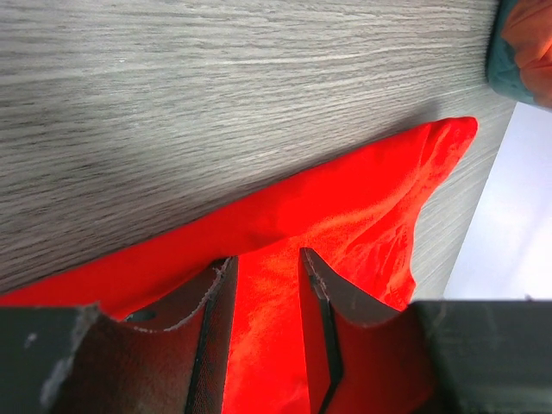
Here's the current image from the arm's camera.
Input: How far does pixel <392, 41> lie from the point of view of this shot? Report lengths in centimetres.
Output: 17cm
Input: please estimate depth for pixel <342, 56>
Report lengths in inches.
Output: 6in
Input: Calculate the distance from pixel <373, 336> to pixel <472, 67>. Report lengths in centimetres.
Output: 28cm
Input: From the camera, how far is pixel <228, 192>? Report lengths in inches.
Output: 5in
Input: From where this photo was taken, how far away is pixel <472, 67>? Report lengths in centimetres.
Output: 25cm
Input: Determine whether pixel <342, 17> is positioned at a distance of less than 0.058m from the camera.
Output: No
